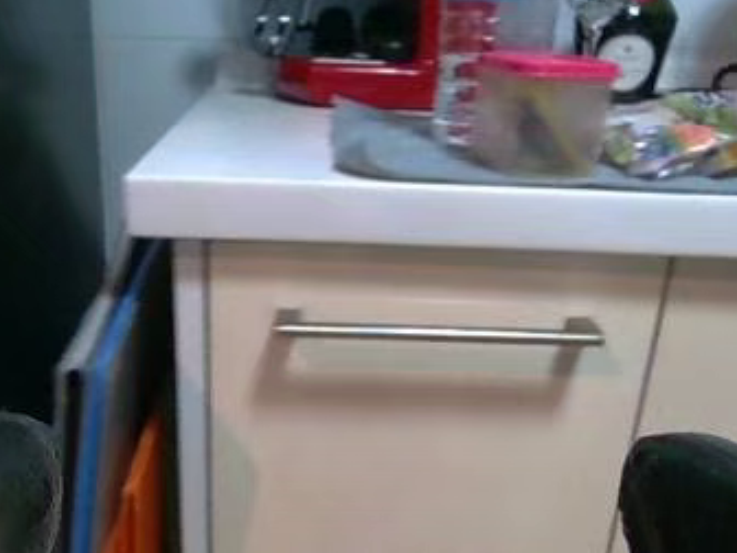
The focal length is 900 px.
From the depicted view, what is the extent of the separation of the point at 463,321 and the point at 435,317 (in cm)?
1.8

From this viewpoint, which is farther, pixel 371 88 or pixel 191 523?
pixel 371 88

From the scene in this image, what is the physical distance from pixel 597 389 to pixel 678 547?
0.507 metres

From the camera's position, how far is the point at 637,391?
1.924ft

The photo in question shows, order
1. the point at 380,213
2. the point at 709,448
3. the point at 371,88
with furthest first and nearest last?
the point at 371,88
the point at 380,213
the point at 709,448

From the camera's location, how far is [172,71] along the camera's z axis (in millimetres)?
964

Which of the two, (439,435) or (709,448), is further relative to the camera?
(439,435)

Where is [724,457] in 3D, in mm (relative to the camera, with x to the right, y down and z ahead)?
(35, 18, 90)

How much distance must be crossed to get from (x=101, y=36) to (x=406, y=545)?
629 mm

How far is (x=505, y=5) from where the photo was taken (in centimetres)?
62.7

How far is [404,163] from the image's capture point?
574 mm

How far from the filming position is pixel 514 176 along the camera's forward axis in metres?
0.557

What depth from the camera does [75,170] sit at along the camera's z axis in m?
0.880

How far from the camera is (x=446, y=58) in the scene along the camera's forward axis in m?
0.647

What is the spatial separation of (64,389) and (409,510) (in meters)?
0.258

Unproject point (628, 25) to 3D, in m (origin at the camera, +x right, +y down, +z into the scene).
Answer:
(0.249, -0.241, 0.925)

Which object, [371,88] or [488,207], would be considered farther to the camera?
[371,88]

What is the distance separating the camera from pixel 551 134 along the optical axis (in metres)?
0.551

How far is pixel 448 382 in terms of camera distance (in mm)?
576

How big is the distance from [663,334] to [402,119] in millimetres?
277

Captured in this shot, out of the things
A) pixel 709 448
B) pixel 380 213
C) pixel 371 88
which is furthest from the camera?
pixel 371 88

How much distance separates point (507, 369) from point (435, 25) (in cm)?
36.9

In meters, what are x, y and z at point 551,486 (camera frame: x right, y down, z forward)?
(0.122, 0.141, 0.605)
